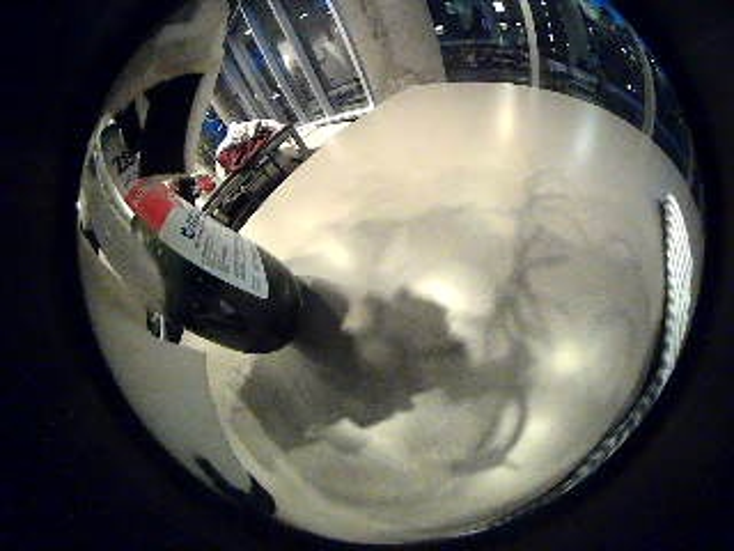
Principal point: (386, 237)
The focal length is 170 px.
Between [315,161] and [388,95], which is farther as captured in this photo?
[388,95]

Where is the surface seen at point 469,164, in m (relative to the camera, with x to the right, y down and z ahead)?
(0.074, -0.061, 0.146)

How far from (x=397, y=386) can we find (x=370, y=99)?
7.751ft

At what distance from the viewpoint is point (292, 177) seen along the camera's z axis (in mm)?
255

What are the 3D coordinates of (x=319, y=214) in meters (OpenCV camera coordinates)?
(-0.070, -0.015, 0.168)

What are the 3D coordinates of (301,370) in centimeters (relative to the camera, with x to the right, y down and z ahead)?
(-5.5, 8.8, 8.1)

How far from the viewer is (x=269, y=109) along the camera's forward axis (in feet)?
9.956

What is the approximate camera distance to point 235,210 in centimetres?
188.4

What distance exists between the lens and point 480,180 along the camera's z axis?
0.427ft

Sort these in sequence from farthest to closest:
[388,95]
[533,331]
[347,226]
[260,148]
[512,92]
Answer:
[388,95] > [260,148] > [512,92] > [347,226] > [533,331]

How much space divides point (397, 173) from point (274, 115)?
16.236 ft

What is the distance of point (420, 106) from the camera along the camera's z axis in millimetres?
277

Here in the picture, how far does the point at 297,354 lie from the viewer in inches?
3.49

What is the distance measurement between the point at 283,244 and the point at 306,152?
1.214 meters

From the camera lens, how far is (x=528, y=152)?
0.133 m

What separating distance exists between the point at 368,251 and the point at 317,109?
150.30 inches

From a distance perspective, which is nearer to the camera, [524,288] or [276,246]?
[524,288]

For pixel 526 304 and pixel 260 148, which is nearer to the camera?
pixel 526 304

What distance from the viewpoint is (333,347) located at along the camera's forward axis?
0.285 ft

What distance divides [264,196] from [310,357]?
7.749 feet

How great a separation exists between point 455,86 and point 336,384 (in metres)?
0.541

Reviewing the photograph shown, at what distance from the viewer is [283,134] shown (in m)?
0.911

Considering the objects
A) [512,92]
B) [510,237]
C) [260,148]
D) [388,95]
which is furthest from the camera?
[388,95]
